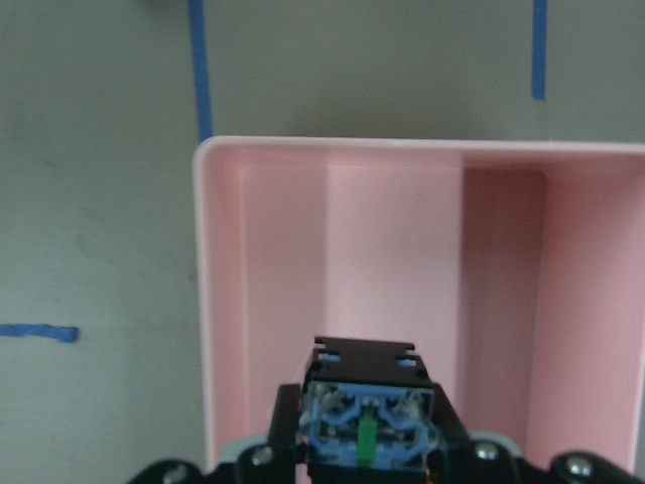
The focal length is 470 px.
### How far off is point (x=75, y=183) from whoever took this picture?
31.9 cm

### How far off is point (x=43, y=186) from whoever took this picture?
31.8 cm

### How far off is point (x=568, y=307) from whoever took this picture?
31.7 cm

